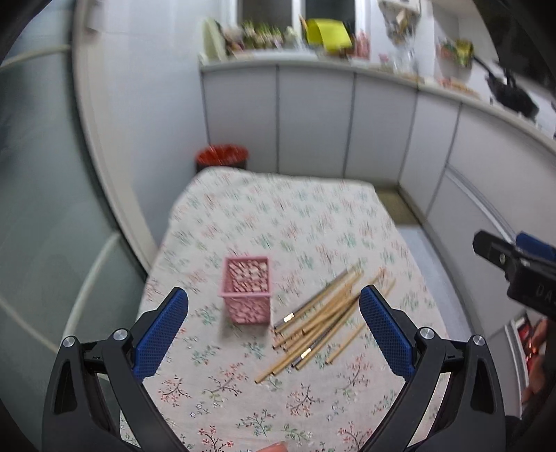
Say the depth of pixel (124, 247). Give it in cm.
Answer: 34.9 cm.
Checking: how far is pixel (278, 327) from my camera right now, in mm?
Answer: 336 mm.
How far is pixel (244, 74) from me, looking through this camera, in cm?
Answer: 85.4 cm.
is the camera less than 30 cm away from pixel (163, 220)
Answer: No.
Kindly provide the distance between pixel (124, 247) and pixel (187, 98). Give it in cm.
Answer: 75.2 cm.
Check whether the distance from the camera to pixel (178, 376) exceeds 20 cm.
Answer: Yes.
